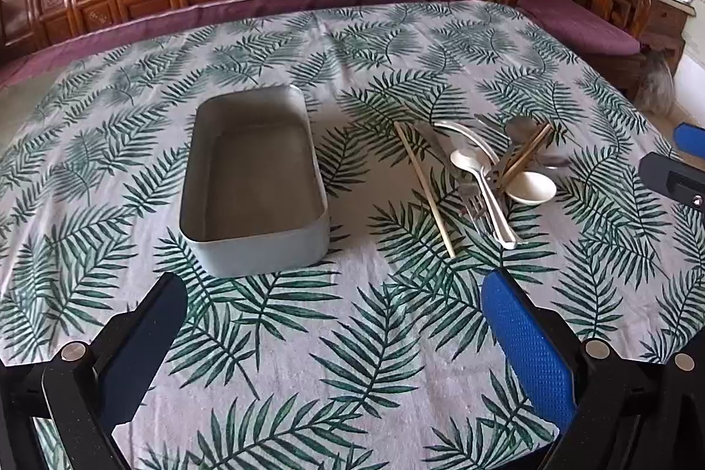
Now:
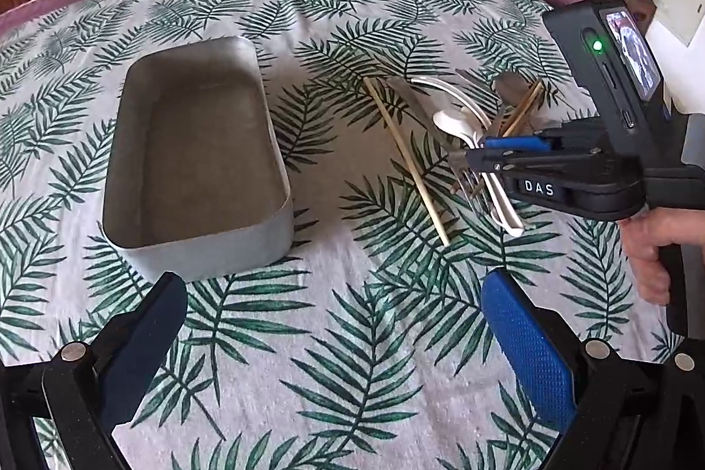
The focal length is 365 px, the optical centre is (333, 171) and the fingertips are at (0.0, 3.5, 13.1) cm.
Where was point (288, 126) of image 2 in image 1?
[329, 161]
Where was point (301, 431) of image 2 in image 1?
[322, 395]
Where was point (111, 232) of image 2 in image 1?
[185, 231]
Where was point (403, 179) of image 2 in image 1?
[421, 205]
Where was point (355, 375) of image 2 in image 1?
[369, 353]
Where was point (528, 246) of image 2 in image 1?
[525, 261]
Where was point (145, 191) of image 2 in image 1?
[209, 206]
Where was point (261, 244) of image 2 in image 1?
[303, 247]
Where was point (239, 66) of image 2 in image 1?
[290, 110]
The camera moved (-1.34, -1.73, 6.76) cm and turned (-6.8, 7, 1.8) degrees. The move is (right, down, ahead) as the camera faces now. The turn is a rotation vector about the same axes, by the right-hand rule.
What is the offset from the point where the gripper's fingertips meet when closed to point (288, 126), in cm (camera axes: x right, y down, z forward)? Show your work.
Same point in image 1: (329, 161)
Lens distortion: small
Without the rotation = (329, 161) rotated by (6.8, -7, -1.8) degrees = (283, 118)
Parallax in y = 118 - 126 = -8 px, too small to triangulate
Depth ≈ 32.0 cm
Right of the camera ≈ -4.1 cm
Down from the camera ≈ -4.0 cm
Offset = (right, down, depth) - fingertips = (-4.1, -4.0, 32.0) - (0.0, 3.5, 13.1) = (-4.1, -7.5, 18.9) cm
Between the fingers? no
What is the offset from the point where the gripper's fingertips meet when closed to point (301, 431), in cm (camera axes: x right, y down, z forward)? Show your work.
Same point in image 1: (322, 395)
Lens distortion: too large to triangulate
Depth ≈ 16.9 cm
Right of the camera ≈ -1.8 cm
Down from the camera ≈ 14.8 cm
Offset = (right, down, depth) - fingertips = (-1.8, 14.8, 16.9) - (0.0, 3.5, 13.1) = (-1.8, 11.3, 3.8) cm
Between the fingers? no
